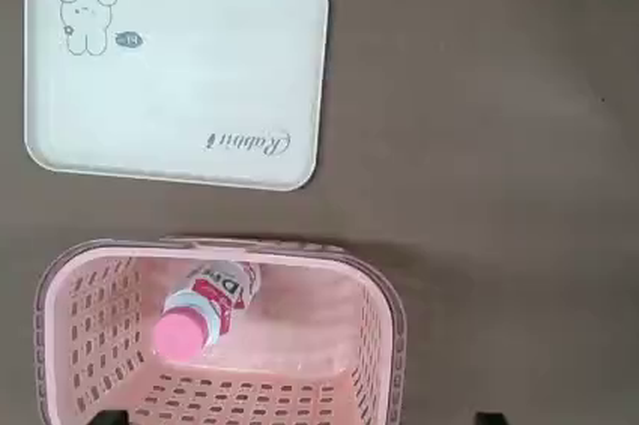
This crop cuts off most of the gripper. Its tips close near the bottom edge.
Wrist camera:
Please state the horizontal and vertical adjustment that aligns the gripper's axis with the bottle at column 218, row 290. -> Move the gripper 0.097 meters left and 0.042 meters down.
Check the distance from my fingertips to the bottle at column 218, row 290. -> The gap is 0.351 meters.
